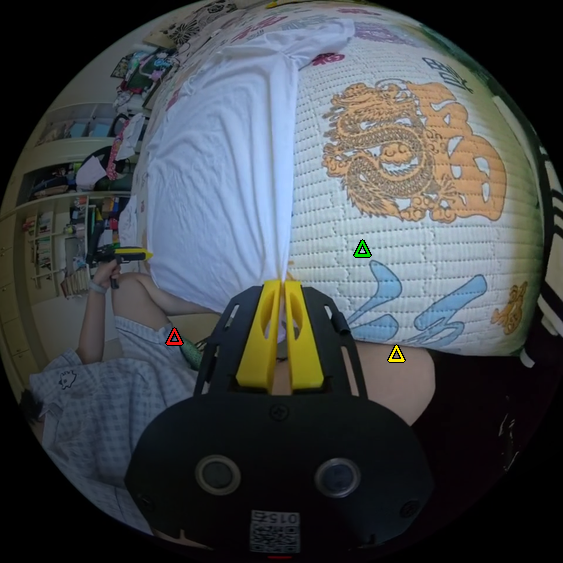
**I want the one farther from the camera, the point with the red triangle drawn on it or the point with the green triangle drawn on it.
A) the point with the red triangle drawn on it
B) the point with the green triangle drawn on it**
A) the point with the red triangle drawn on it

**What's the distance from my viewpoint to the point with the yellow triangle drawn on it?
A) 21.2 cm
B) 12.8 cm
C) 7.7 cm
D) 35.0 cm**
B) 12.8 cm

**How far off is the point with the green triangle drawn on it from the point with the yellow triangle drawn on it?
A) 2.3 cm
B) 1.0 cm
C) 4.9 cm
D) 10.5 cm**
D) 10.5 cm

